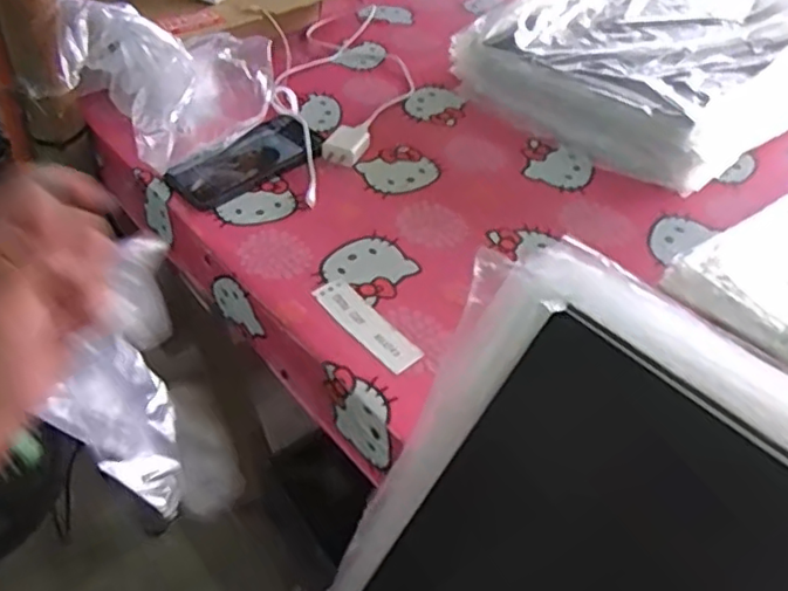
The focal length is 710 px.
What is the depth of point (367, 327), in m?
0.572
